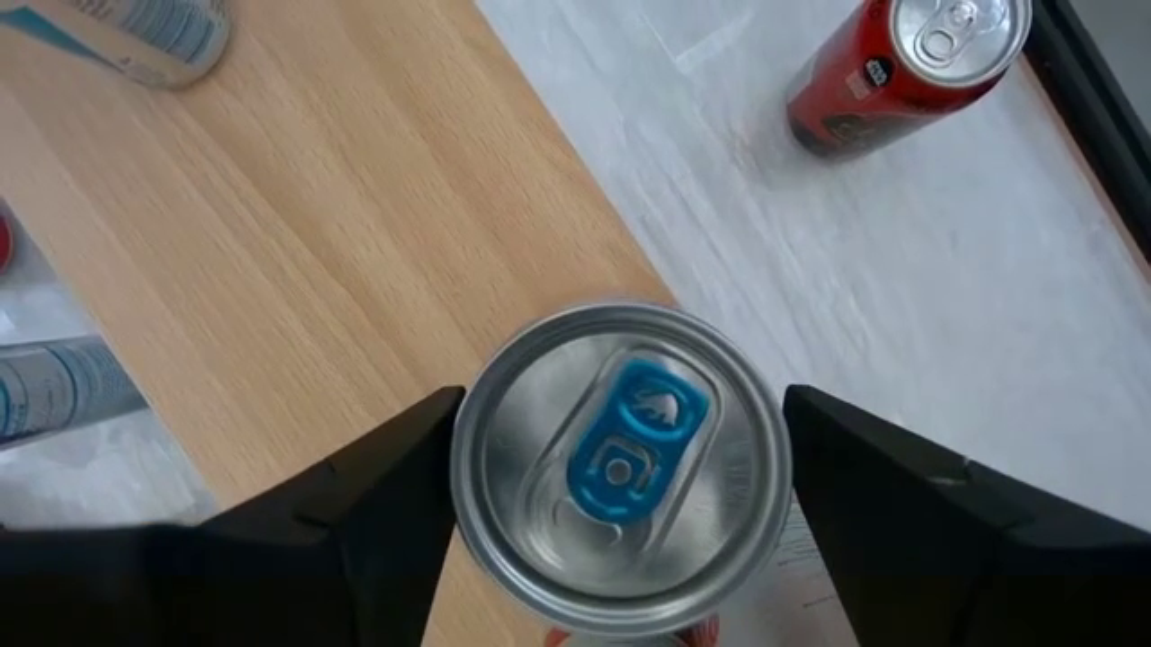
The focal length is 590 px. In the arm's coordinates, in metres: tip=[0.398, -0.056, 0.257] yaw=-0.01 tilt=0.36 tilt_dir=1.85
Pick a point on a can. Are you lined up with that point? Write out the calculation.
Can: pixel (619, 471)
Where the gripper would land: (630, 422)
Error right in the picture ≈ -0.002 m
Error up in the picture ≈ -0.004 m
Picture right, in the arm's axes = (cos(yaw), sin(yaw)) = (cos(-0.01), sin(-0.01)) = (1.000, -0.010)
Picture up, in the arm's axes = (-sin(yaw), cos(yaw)) = (0.010, 1.000)
Move = error right × picture right + error up × picture up = -0.002 × (1.000, -0.010) + (-0.004) × (0.010, 1.000) = (-0.002, -0.004) m
Goal = tip + move = (0.398, -0.056) + (-0.002, -0.004) = (0.396, -0.060) m
Length of the move = √((-0.002)² + (-0.004)²) = 0.004 m
Lined up (within 0.02 m)? 0.004 < 0.02, so yes
